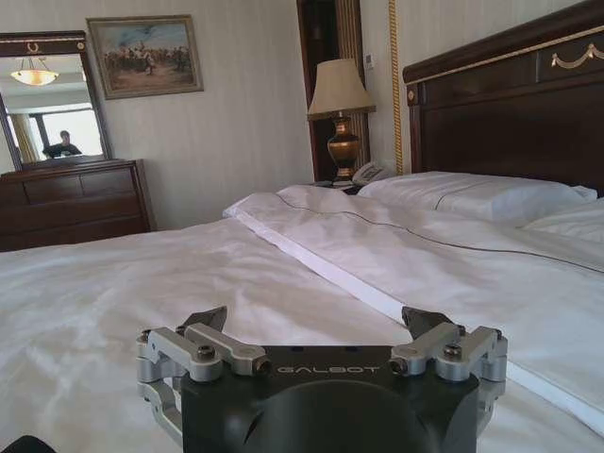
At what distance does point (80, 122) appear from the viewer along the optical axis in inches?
117.52

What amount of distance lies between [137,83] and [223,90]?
0.71 m

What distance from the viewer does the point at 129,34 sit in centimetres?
298.1

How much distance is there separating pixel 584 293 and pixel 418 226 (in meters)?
0.39

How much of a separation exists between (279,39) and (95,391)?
3.43 meters

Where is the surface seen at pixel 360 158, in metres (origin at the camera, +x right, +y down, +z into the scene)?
(0.417, -0.475, 2.472)

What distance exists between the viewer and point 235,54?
3.25 m

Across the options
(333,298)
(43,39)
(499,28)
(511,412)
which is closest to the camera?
(511,412)

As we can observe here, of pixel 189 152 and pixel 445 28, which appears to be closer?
pixel 445 28

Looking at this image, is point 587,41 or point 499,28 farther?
point 499,28

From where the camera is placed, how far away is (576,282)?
0.45 metres

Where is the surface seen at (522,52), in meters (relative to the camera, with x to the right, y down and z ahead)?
(0.765, -0.603, 1.248)

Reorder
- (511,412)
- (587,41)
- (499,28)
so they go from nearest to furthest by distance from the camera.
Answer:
(511,412), (587,41), (499,28)

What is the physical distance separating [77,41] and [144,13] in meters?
0.57

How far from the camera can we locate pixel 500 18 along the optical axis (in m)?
1.36

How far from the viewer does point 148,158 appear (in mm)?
3216

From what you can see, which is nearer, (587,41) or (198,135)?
(587,41)

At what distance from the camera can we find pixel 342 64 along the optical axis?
215.0 cm

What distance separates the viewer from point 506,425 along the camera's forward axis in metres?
0.35

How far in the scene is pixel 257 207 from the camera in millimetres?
1475

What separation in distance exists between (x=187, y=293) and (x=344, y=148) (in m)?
1.74

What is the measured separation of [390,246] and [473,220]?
20.5 cm

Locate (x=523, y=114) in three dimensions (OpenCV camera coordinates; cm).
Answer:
(80.7, -41.0, 131.1)
